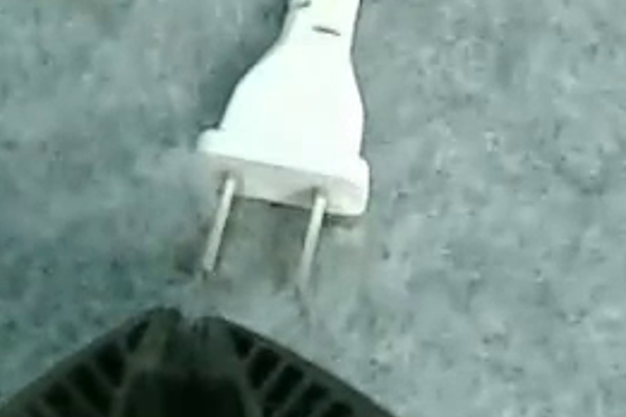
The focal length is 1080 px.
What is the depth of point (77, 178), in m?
0.15
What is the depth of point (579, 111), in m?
0.16
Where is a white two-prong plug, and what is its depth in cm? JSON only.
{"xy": [281, 147], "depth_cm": 14.4}
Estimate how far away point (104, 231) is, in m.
0.15
